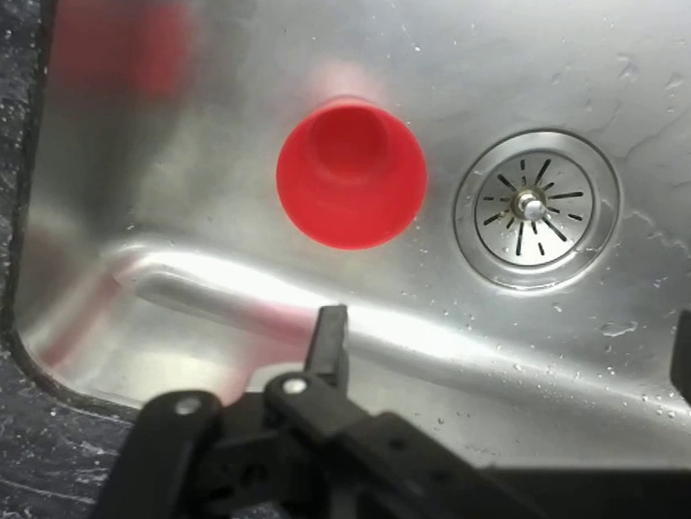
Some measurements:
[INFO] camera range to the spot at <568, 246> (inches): 15.9
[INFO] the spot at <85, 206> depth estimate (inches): 13.9
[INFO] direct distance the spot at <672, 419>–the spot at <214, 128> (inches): 15.4
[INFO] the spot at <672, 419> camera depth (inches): 17.3
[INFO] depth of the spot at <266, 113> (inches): 14.9
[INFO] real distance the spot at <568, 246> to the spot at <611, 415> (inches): 5.4
